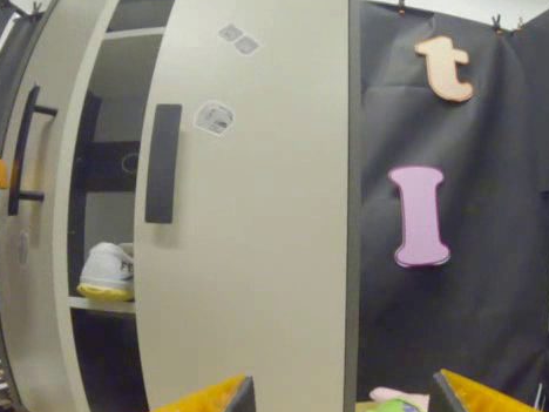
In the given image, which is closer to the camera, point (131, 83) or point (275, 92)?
point (275, 92)

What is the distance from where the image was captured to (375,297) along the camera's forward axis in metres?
0.984

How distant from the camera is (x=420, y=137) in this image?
1056 millimetres

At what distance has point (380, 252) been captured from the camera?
100.3cm

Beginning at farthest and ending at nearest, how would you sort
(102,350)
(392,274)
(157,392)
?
(392,274) → (102,350) → (157,392)

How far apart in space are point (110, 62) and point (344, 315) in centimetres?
63.7

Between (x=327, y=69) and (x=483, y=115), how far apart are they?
0.842 m

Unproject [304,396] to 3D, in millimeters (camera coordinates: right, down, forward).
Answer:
(30, 272, 419)

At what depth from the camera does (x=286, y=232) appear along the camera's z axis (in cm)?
44.6

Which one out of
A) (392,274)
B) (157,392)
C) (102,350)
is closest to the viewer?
(157,392)

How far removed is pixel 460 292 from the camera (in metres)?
0.980

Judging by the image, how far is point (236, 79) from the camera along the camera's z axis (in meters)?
0.452

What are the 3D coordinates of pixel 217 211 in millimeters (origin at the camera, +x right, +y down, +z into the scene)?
(-66, 7, 431)

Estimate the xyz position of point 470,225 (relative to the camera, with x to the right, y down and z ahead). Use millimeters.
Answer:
(581, 61, 1005)

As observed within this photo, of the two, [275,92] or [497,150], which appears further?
[497,150]

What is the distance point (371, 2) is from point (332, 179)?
110.1 centimetres

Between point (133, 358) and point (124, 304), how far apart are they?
0.332 metres

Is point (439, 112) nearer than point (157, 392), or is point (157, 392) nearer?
point (157, 392)

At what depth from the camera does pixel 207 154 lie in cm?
43.5

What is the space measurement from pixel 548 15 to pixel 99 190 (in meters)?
1.498

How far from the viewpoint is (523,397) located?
36.17 inches

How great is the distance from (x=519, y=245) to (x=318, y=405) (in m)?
0.920

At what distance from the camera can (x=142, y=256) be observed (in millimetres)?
408
